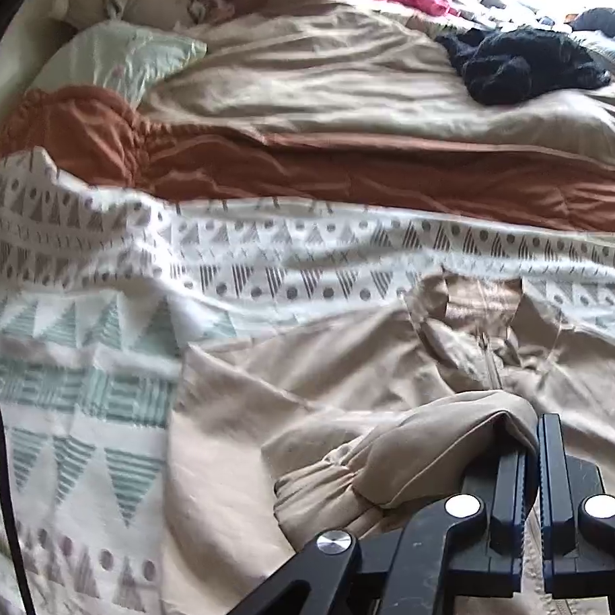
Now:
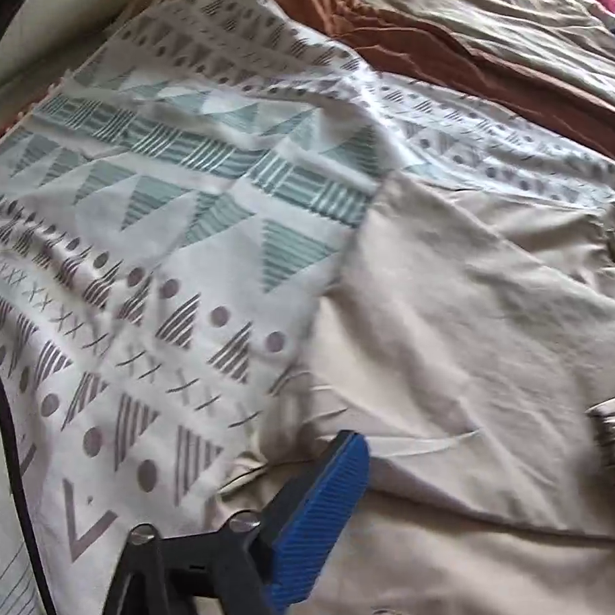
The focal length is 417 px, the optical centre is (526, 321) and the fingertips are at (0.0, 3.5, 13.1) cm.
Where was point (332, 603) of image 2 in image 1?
out of view
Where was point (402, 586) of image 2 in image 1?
out of view
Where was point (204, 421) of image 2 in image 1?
out of view
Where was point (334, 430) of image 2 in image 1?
out of view
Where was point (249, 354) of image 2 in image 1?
[137, 587]
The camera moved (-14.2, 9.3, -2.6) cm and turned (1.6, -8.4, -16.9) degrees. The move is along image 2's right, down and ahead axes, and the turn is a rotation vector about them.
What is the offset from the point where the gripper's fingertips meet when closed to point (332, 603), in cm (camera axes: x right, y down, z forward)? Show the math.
Match in image 1: out of view, so can't triangulate
Depth ≈ 15.4 cm
Right of the camera ≈ -9.5 cm
Down from the camera ≈ 13.9 cm
From the fingertips = (right, down, depth) − fingertips = (-9.5, 13.9, 15.4) − (0.0, 3.5, 13.1) = (-9.5, 10.4, 2.3) cm
Is that point where the fingertips would close? no
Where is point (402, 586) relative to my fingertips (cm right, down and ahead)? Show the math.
Match in image 1: out of view, so can't triangulate
Depth ≈ 17.5 cm
Right of the camera ≈ -6.3 cm
Down from the camera ≈ 13.6 cm
From the fingertips = (right, down, depth) − fingertips = (-6.3, 13.6, 17.5) − (0.0, 3.5, 13.1) = (-6.3, 10.1, 4.4) cm
Is that point where the fingertips would close? no
